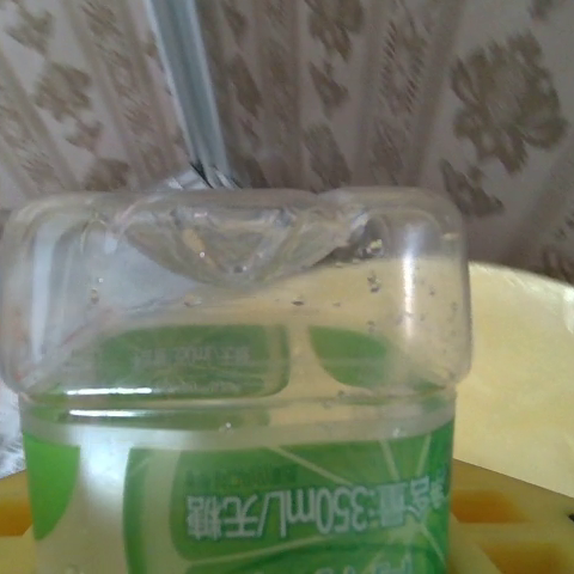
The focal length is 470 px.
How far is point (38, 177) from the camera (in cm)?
59.0
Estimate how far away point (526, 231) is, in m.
0.259
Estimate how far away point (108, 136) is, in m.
0.603
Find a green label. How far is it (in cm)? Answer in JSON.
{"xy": [333, 507], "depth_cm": 5.0}
